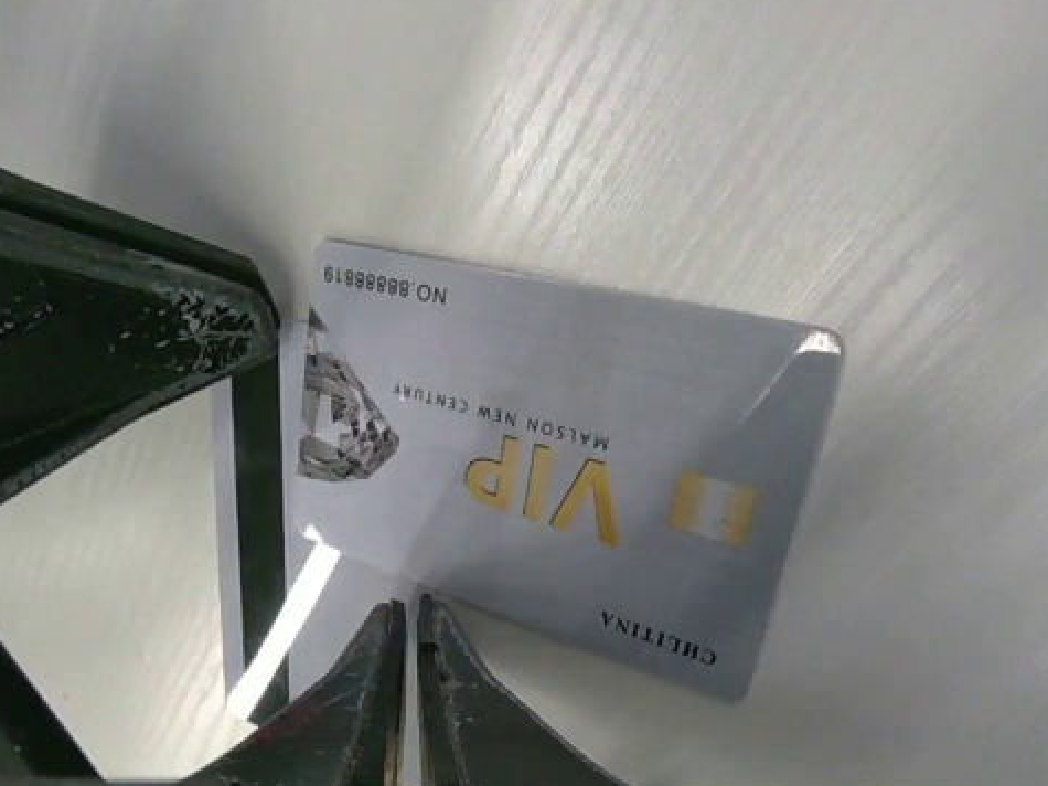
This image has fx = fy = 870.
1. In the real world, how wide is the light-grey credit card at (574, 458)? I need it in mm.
53 millimeters
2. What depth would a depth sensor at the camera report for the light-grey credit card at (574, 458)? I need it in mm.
129 millimeters
